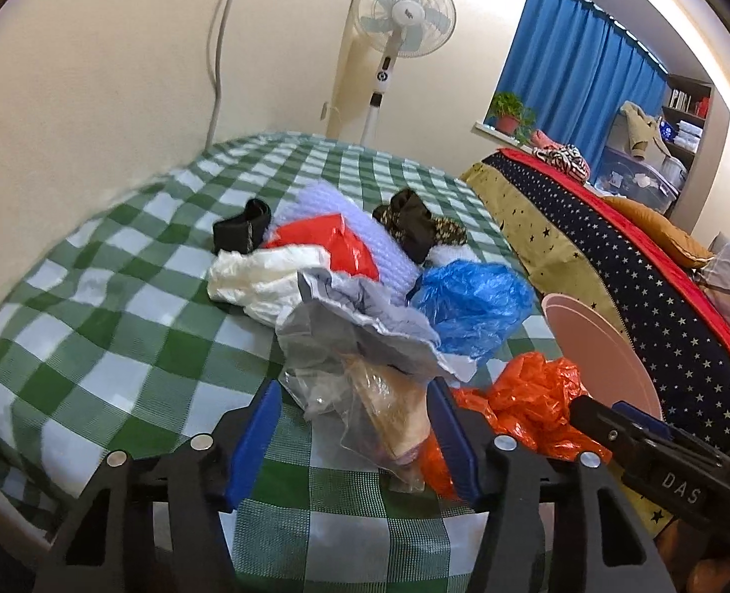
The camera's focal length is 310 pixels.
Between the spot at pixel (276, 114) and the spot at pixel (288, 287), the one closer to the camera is the spot at pixel (288, 287).
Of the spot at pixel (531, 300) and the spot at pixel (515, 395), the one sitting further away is the spot at pixel (531, 300).
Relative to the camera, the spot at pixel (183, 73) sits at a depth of 0.249 meters.
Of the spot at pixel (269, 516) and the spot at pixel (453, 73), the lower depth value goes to the spot at pixel (269, 516).
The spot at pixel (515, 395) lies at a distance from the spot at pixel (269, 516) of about 0.132 meters.
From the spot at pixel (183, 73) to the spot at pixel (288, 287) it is 0.328 meters.
